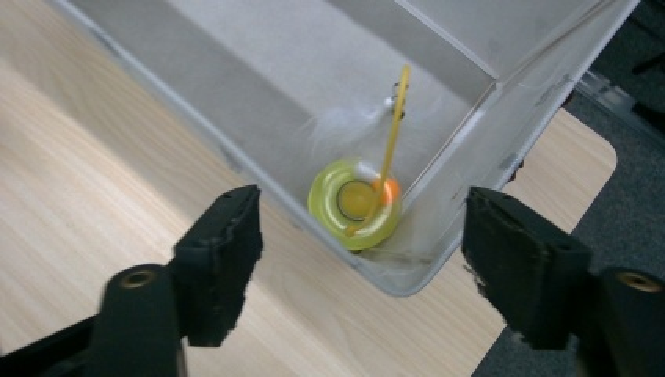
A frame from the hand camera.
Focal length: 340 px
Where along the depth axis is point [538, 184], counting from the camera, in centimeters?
about 37.4 cm
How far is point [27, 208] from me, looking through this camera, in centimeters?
about 36.3 cm
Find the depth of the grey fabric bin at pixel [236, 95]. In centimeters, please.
about 38.0 cm
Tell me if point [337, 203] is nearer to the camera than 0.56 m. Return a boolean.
true
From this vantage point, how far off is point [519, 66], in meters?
about 0.347 m
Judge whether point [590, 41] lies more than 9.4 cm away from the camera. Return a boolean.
true
